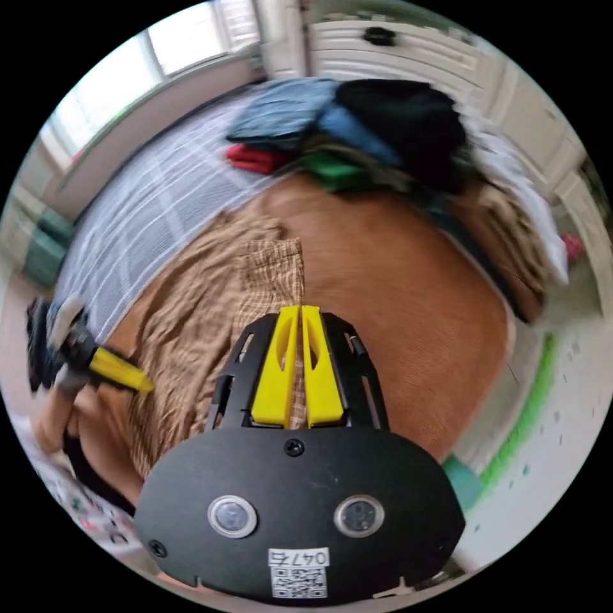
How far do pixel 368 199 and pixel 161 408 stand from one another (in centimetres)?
65.2

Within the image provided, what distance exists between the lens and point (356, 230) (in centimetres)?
34.7

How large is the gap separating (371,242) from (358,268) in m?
0.07

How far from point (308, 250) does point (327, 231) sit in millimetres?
60

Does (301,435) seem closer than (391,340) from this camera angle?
Yes

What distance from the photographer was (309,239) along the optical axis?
35.0 centimetres

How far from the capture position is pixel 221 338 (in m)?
0.31

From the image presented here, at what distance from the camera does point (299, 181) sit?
1.274 feet

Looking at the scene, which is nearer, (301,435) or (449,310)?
(301,435)

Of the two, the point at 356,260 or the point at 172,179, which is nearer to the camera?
the point at 356,260

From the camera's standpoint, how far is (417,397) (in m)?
0.27

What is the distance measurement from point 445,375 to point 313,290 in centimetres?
30.2

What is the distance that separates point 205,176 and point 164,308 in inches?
18.28

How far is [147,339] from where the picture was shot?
0.988 ft

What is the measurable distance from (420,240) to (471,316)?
7.90 inches

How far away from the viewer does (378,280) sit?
321 mm

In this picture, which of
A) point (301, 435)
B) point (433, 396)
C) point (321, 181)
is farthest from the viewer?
point (321, 181)

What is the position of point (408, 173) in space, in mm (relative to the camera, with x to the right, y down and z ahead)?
(216, -304, 286)

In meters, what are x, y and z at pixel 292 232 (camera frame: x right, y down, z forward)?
(-0.035, -0.169, 0.356)

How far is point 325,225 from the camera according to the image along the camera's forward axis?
0.35m

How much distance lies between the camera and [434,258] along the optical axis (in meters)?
0.32

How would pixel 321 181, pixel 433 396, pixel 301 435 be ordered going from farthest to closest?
1. pixel 321 181
2. pixel 433 396
3. pixel 301 435

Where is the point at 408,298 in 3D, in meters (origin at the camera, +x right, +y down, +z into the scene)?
(0.187, -0.028, 0.311)
